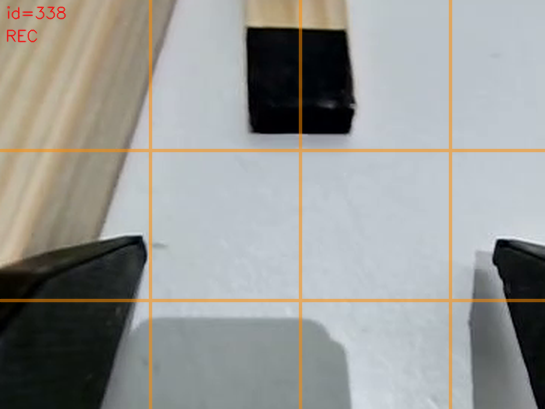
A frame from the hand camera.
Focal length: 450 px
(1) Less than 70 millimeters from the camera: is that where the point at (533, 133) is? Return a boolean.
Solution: false
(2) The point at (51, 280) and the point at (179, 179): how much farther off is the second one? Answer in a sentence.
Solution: The extra depth of the point at (179, 179) over the point at (51, 280) is 45 millimeters.
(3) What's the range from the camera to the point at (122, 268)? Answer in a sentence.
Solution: In camera coordinates, the point at (122, 268) has a depth of 91 millimeters.
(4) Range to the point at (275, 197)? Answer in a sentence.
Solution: Seen from the camera, the point at (275, 197) lies at a depth of 114 millimeters.
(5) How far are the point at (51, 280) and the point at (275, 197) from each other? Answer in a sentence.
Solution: The point at (51, 280) and the point at (275, 197) are 55 millimeters apart.
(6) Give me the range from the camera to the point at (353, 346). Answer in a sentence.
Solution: Along the camera's viewing axis, the point at (353, 346) is 98 millimeters out.
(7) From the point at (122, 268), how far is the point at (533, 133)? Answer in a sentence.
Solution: Between the point at (122, 268) and the point at (533, 133), the distance is 106 millimeters.
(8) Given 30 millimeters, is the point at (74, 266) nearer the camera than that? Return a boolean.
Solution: false
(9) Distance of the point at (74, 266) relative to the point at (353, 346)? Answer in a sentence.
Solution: distance from the point at (353, 346) to the point at (74, 266) is roughly 58 millimeters
